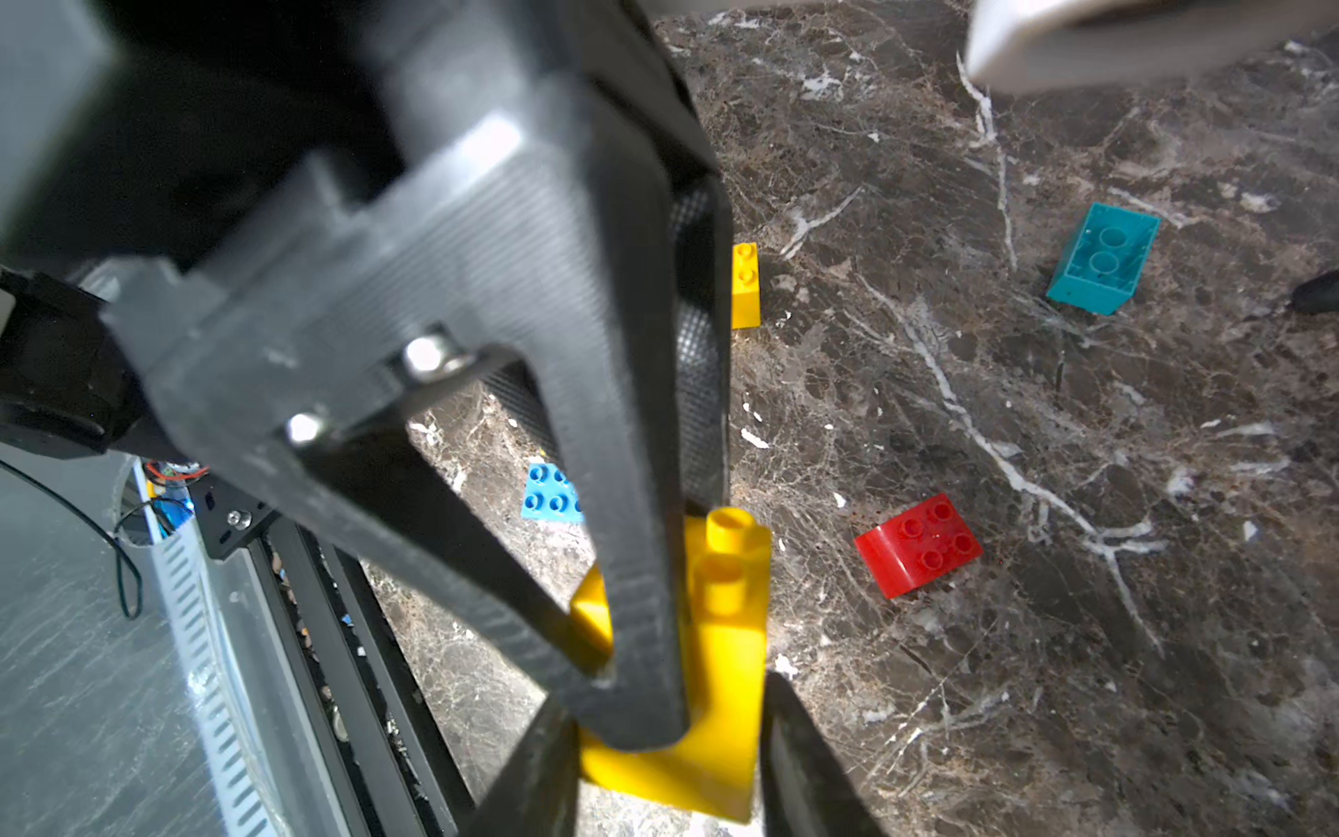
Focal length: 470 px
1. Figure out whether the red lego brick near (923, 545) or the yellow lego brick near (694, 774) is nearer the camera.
yellow lego brick
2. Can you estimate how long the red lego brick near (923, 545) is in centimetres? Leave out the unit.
5.0
